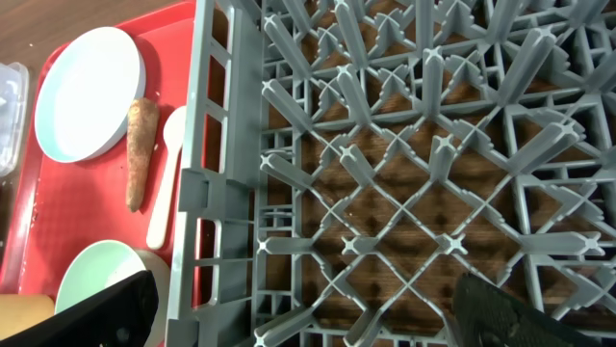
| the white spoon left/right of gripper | left |
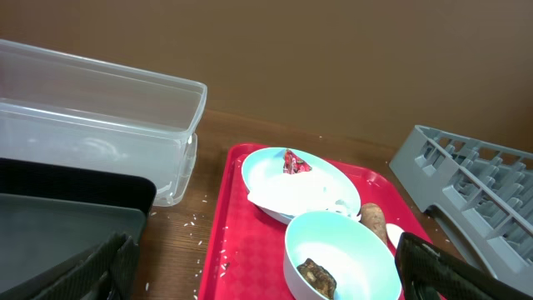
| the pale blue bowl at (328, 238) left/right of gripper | right |
